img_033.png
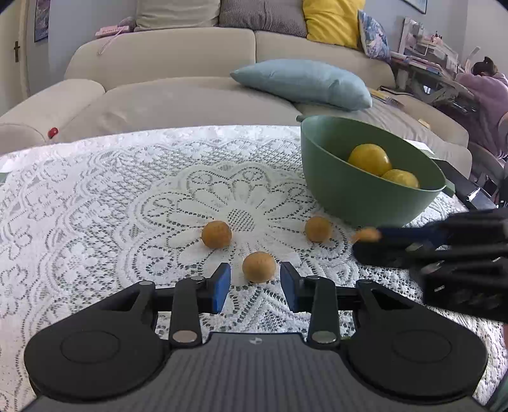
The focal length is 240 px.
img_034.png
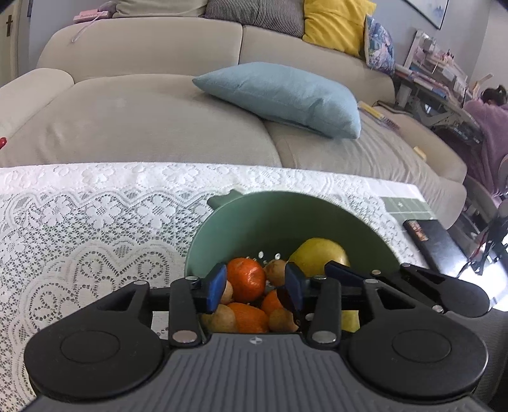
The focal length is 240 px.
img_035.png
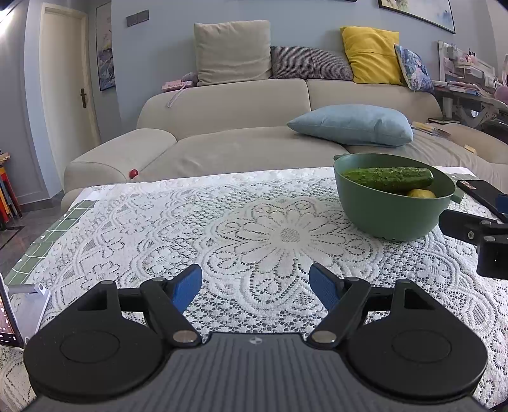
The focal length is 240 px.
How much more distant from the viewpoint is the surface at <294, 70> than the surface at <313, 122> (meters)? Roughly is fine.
Roughly 0.40 metres
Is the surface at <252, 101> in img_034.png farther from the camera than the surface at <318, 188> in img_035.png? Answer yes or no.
Yes
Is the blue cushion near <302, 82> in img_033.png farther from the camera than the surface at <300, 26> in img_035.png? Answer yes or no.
No
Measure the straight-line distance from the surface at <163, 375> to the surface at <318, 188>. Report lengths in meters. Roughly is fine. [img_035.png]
Roughly 0.45 metres
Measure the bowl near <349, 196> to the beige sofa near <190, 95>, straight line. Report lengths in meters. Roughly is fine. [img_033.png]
Roughly 0.57 metres
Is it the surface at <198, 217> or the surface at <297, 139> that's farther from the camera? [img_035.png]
The surface at <297, 139>
